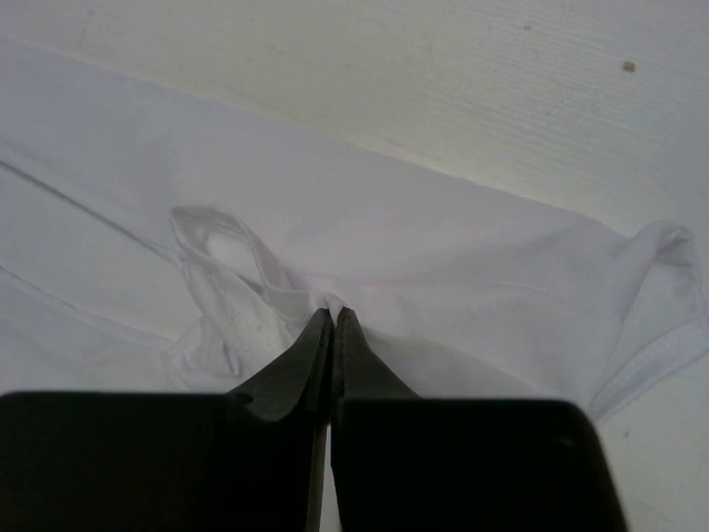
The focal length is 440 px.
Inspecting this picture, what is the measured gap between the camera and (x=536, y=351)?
0.671ft

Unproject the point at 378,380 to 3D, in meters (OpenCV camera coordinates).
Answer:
(0.005, 0.021, 0.086)

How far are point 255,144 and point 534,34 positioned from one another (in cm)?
16.6

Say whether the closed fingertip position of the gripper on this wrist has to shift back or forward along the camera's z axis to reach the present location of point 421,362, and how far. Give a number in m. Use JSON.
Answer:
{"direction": "forward", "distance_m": 0.067}

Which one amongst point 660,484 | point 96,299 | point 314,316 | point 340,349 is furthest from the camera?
point 96,299

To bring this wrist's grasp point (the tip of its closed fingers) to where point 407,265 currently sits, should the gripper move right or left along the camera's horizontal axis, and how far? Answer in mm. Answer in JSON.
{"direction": "right", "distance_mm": 34}

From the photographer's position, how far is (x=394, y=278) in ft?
0.748

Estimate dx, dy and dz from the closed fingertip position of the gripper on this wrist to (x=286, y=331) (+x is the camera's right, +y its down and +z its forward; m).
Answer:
(-0.029, 0.014, 0.077)

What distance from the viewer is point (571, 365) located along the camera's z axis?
7.89 inches

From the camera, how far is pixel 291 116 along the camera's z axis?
25.5 cm

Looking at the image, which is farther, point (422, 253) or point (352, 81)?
point (352, 81)

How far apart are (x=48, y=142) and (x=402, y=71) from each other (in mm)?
244

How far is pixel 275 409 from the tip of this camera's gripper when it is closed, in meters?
0.083

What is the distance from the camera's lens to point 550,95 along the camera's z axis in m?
0.223

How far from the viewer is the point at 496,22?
23.5 cm

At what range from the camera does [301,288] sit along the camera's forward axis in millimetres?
236

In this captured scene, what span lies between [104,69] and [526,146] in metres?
0.277

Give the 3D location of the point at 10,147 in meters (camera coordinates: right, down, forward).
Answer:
(-0.242, -0.087, 0.301)

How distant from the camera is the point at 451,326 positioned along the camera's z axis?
215 mm

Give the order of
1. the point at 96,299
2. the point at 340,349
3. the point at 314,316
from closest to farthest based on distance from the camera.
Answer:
1. the point at 340,349
2. the point at 314,316
3. the point at 96,299

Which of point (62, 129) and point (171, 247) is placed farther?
point (62, 129)

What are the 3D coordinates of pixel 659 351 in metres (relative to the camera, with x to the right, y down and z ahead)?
(0.140, 0.036, 0.197)

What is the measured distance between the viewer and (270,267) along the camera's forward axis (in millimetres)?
239

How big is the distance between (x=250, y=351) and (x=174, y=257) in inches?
3.14

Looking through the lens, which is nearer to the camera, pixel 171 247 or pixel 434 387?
pixel 434 387

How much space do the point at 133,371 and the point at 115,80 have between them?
0.632 ft

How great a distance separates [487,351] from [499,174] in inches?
3.57
